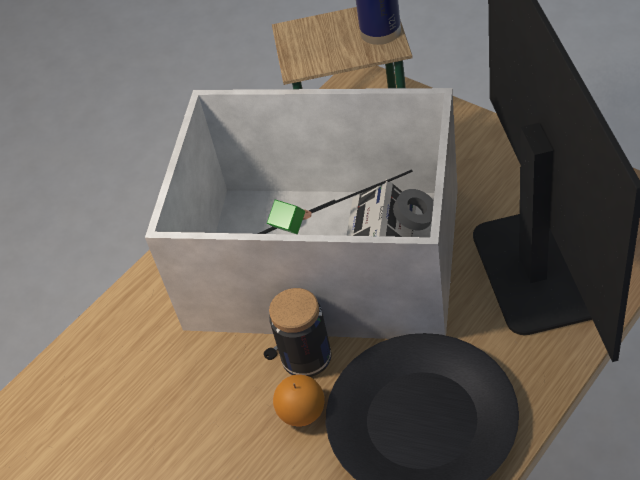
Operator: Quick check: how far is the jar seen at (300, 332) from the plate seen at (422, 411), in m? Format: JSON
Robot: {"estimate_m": 0.20}
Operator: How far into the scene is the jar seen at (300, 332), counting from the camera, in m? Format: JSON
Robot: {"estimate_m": 1.40}
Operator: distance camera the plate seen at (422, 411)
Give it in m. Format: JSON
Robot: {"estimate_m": 1.41}
